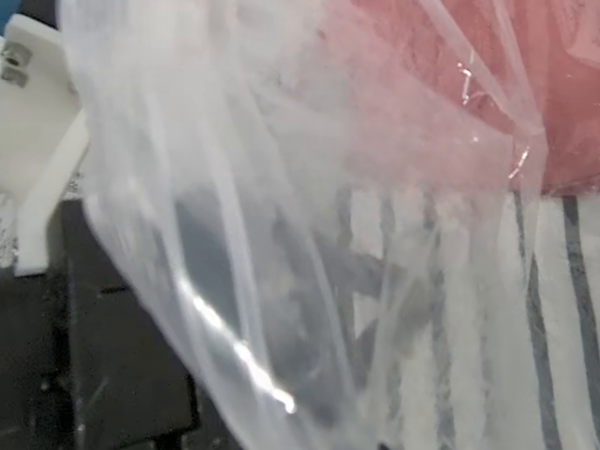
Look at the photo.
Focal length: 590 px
From where the camera is, is pixel column 67, row 440 the more distant one compared to pixel column 562, row 45?
a) Yes b) No
b) No
Where along the depth axis is pixel column 61, row 368, counting from the camera?
a) 126 mm b) 198 mm
a) 126 mm
Compare the depth of pixel column 30, row 395 and pixel column 595, row 51. Which is farther?
a) pixel column 595, row 51 b) pixel column 30, row 395
a) pixel column 595, row 51
Work out how far pixel column 562, row 45 is from pixel column 61, row 368.
a) 21 mm b) 89 mm c) 183 mm d) 43 mm
c) 183 mm
